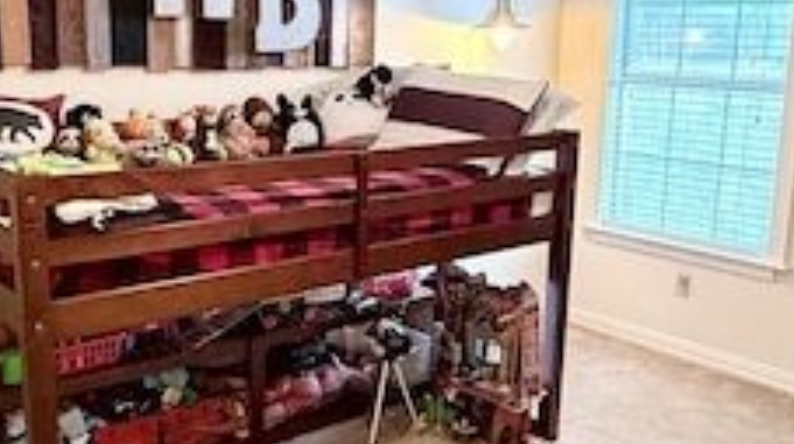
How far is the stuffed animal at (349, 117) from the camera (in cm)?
340.8
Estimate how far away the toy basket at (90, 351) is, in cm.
259.0
